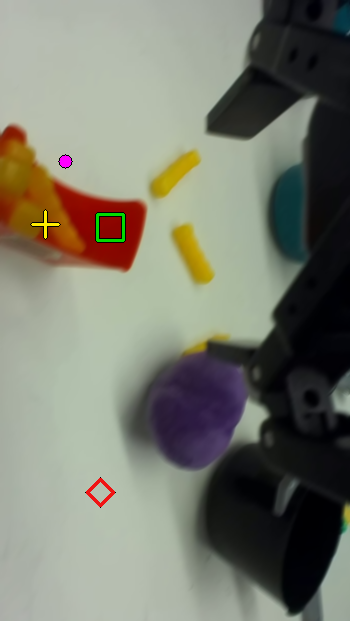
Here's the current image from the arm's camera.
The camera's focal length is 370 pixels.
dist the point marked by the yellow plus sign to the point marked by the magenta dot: 89 millimetres.
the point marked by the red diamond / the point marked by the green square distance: 185 millimetres.
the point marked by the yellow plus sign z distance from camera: 172 millimetres.
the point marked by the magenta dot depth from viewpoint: 240 millimetres.
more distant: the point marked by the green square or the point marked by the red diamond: The point marked by the red diamond.
